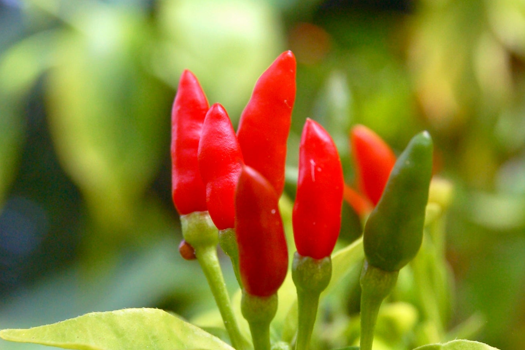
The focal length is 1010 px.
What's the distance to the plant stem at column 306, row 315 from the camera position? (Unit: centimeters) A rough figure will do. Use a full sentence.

The plant stem at column 306, row 315 sits 19 cm from the camera.

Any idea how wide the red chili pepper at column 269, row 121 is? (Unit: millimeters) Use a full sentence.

From the image, the width of the red chili pepper at column 269, row 121 is estimated at 9 mm.

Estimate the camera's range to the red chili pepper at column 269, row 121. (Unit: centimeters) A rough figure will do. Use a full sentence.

In camera coordinates, the red chili pepper at column 269, row 121 has a depth of 19 cm.

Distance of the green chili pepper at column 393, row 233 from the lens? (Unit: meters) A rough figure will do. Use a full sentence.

The green chili pepper at column 393, row 233 has a depth from the camera of 0.17 m.

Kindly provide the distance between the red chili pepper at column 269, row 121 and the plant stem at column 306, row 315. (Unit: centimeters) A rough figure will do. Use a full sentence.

Measured in 3D, the distance from the red chili pepper at column 269, row 121 to the plant stem at column 306, row 315 is 4 cm.

